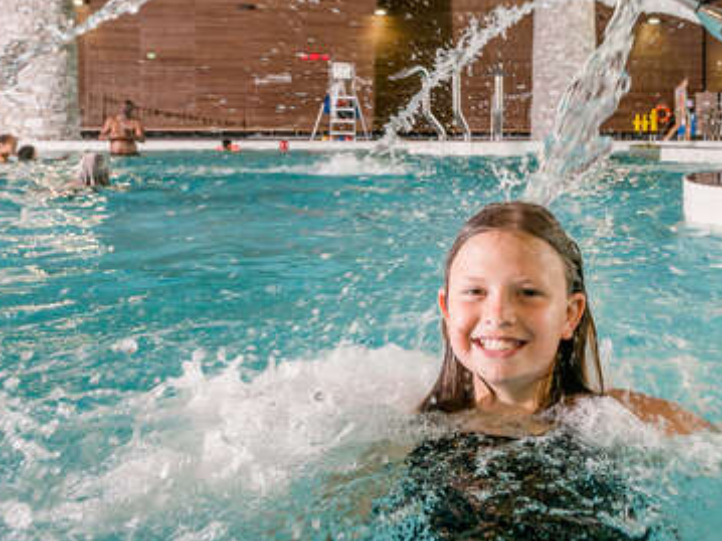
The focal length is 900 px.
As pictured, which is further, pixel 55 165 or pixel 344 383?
pixel 55 165

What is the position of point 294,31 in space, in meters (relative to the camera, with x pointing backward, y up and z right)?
(-23.15, 6.09, -1.67)

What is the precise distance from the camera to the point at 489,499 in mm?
1583

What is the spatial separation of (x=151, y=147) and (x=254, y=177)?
20.4 feet

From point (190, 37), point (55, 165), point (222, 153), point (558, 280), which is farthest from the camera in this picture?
point (190, 37)

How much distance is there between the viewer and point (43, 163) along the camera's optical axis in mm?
12784

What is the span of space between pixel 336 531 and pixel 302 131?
22.1 metres

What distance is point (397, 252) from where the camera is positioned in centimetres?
527

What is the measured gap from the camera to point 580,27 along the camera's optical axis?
574 inches

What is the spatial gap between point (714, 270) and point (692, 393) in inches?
75.7

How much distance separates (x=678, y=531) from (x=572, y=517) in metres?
0.24

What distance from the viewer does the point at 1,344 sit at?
324 cm

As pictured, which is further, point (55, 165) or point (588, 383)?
point (55, 165)

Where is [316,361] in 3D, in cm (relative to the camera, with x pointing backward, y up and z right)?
(-301, -30, -15)

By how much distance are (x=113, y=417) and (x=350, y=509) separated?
3.31 feet

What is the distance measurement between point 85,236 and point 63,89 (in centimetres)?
1059

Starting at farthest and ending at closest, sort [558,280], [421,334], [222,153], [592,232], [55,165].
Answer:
1. [222,153]
2. [55,165]
3. [592,232]
4. [421,334]
5. [558,280]

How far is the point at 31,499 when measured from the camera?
190cm

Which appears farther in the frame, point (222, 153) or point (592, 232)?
point (222, 153)

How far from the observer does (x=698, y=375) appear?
2.85 m

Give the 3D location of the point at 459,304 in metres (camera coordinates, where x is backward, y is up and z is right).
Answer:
(-1.70, -0.06, 0.19)

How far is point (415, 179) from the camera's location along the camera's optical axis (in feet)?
33.5

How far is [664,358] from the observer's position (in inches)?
121
